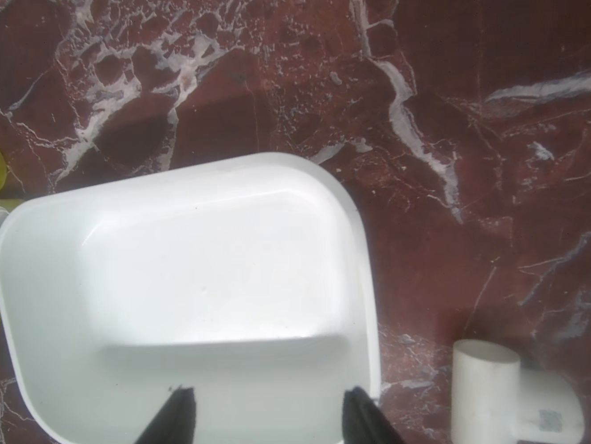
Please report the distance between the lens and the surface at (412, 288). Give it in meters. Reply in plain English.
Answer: The distance from the camera to the surface at (412, 288) is 0.219 m.
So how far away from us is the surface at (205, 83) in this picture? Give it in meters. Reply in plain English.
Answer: The camera is separated from the surface at (205, 83) by 0.222 m.
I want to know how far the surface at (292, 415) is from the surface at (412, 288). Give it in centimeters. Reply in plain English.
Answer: The 3D distance between the surface at (292, 415) and the surface at (412, 288) comes to 11.5 cm.
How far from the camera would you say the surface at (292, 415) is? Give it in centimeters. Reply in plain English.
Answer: Relative to the camera, the surface at (292, 415) sits at a depth of 19.4 cm.
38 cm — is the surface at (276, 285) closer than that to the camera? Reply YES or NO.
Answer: YES
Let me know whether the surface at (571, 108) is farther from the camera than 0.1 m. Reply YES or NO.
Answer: YES
